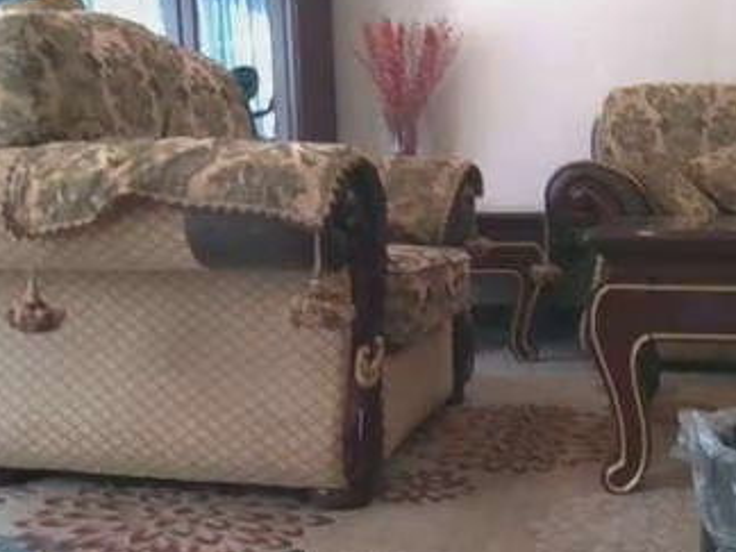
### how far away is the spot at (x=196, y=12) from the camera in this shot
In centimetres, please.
Roughly 374.8cm.

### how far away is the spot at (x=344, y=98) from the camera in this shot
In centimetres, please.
Roughly 399.8cm.

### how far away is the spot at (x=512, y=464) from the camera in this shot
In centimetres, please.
Roughly 190.2cm.

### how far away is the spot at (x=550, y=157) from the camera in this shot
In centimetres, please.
Roughly 373.5cm.

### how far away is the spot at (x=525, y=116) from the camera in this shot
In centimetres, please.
Roughly 375.6cm.

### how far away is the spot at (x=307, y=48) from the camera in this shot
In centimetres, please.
Roughly 372.0cm.

